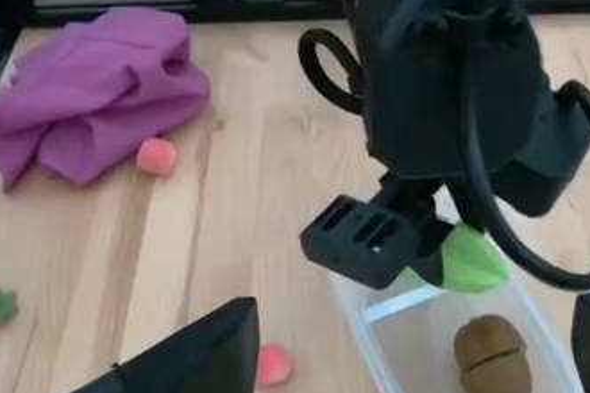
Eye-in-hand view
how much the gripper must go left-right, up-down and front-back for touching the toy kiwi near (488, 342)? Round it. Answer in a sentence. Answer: That's 8 cm to the right, 15 cm down and 24 cm forward.
